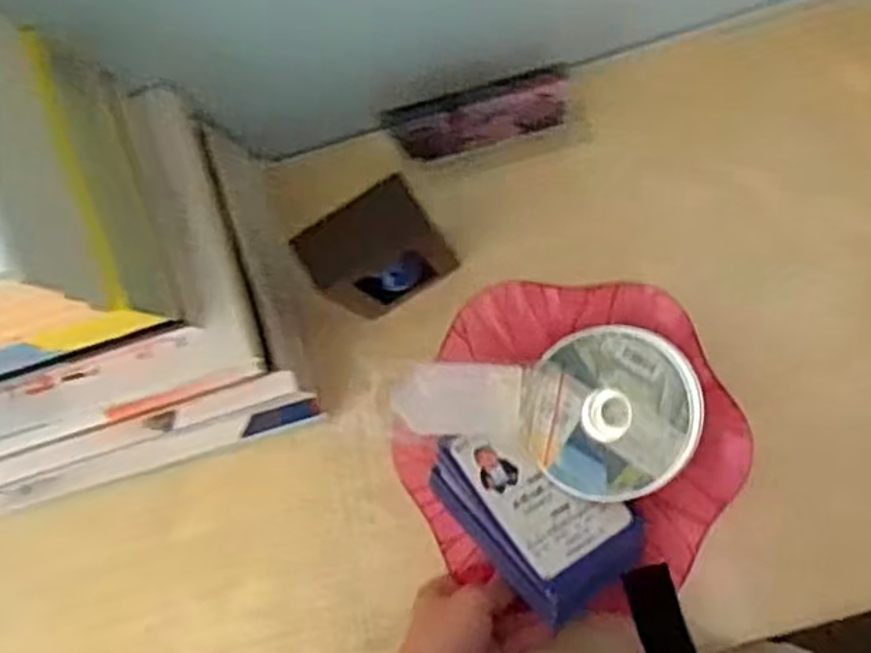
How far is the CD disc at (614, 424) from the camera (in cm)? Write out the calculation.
Edge pixels: (522, 414), (705, 414)
True size ≈ 12.6 cm
Size in pixels = 705 - 522 = 183 px
Focal length ≈ 840 px
Depth = focal length * true size / size in pixels = 840 * 12.6 / 183 = 57.8 cm
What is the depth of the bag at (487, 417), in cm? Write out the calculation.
Edge pixels: (392, 389), (552, 424)
True size ≈ 11.3 cm
Size in pixels = sqrt((552 - 392)^2 + (424 - 389)^2) = 164 px
Depth = focal length * true size / size in pixels = 840 * 11.3 / 164 = 57.9 cm
